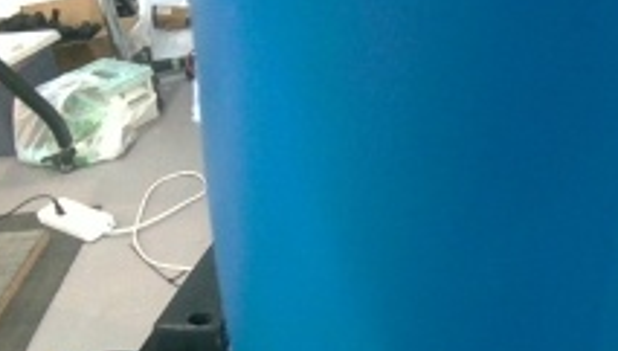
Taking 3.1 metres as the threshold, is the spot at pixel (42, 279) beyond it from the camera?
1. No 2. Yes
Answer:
1
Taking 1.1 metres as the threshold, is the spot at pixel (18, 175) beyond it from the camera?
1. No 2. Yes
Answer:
2
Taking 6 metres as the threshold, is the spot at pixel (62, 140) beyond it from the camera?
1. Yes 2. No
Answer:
2
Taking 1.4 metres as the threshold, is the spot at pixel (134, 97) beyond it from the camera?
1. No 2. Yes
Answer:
2
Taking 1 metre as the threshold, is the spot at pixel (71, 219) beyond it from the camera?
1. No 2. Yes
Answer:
2
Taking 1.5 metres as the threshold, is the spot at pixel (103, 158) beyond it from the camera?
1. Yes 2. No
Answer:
1
